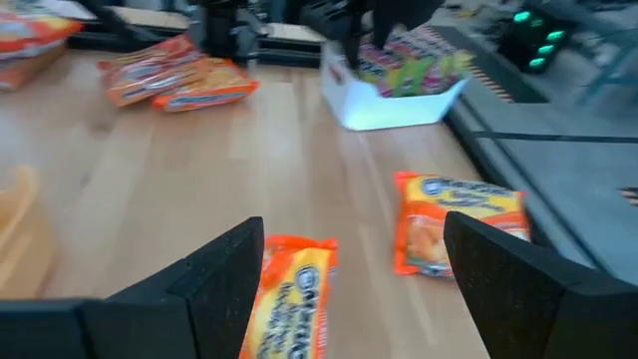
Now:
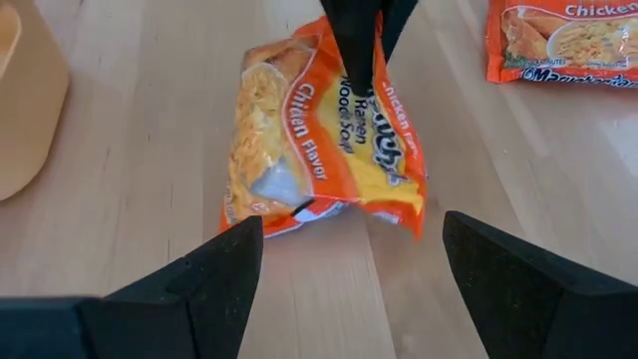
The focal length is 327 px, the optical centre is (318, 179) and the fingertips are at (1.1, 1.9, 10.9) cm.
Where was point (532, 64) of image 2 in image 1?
[426, 264]
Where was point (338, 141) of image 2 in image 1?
[257, 352]
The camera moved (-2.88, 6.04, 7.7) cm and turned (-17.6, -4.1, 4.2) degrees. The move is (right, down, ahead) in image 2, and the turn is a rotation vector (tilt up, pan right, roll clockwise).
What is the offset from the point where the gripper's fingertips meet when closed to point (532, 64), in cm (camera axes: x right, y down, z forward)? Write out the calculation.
Same point in image 1: (426, 264)
Lens distortion: small
Without the rotation = (426, 264) rotated by (17.6, 4.1, -4.2) degrees = (452, 154)
Shift in y = 154 − 64 = 90 px
Pixels from centre = 154 − 179 = -25 px
Depth = (focal length × move down − pixels from centre × move ahead) ÷ shift = (327 × 6.04 − (-25) × 7.7) ÷ 90 = (1975.08 − (-192.5)) ÷ 90 = 2167.58 ÷ 90 = 24.1 cm
Right of the camera ≈ 16.0 cm
Down from the camera ≈ -8.6 cm
Offset = (right, down, depth) − fingertips = (16.0, -8.6, 24.1) − (1.1, 1.9, 10.9) = (14.9, -10.5, 13.2) cm
Between the fingers? no
